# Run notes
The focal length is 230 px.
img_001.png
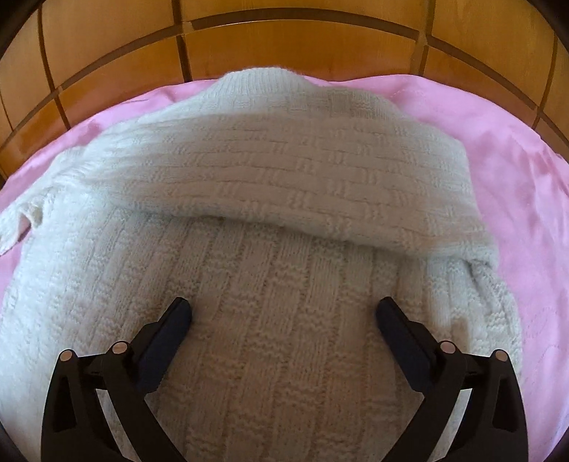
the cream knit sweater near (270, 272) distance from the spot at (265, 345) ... 3.7 centimeters
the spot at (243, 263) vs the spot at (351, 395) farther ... the spot at (243, 263)
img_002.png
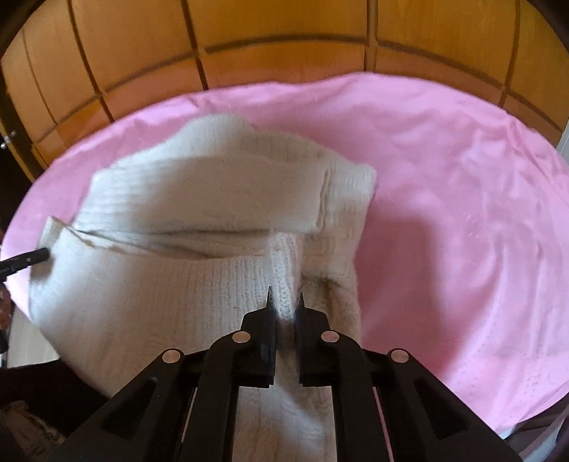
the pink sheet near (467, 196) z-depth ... 24.3 centimeters
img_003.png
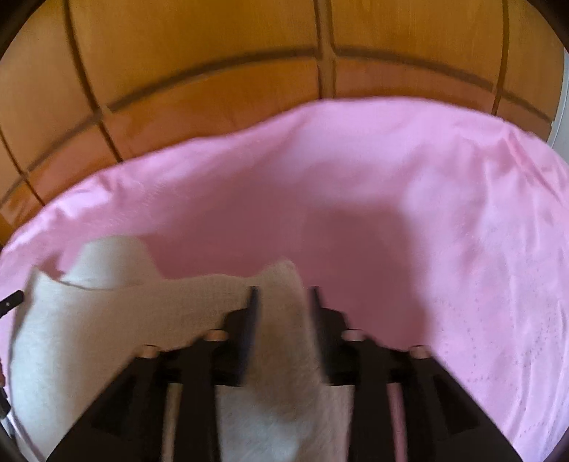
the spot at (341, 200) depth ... 22.3 centimeters
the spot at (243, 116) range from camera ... 29.8 centimeters
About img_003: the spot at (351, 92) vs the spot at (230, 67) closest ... the spot at (230, 67)
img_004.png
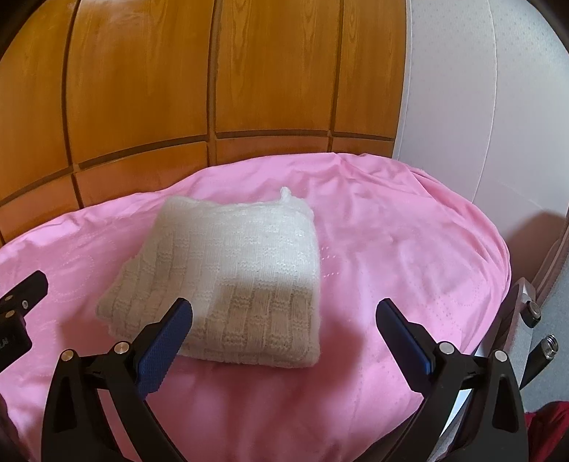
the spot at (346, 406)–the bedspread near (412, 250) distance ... 31.0 centimeters
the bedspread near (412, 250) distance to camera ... 37.8 centimeters
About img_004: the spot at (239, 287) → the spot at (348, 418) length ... 17.4 centimeters
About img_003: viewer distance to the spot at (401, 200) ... 21.8 centimeters
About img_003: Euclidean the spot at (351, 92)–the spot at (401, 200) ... 17.9 centimeters
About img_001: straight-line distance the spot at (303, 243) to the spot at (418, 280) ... 6.9 centimeters
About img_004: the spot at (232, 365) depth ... 19.9 centimeters
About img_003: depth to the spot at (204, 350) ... 7.1 centimeters
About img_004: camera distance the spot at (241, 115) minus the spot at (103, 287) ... 25.1 centimeters
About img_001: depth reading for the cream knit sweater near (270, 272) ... 11.5 centimeters
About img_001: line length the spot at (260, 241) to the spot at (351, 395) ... 9.2 centimeters
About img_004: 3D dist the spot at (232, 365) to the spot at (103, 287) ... 26.4 centimeters
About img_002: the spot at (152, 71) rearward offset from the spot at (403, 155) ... 11.0 centimeters
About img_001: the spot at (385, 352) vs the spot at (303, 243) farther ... the spot at (303, 243)
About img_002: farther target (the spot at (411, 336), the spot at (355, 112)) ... the spot at (355, 112)
